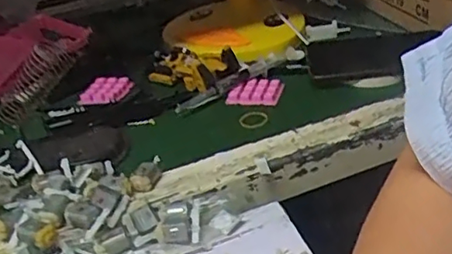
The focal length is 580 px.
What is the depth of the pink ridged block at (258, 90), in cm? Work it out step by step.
Edges: (229, 91), (282, 93)
Real span ≈ 6.1 cm
Span in pixels = √((282 - 229)² + (93 - 91)²) = 53 px
Distance = focal length × real span / span in pixels = 580 × 6.1 / 53 = 66.8 cm
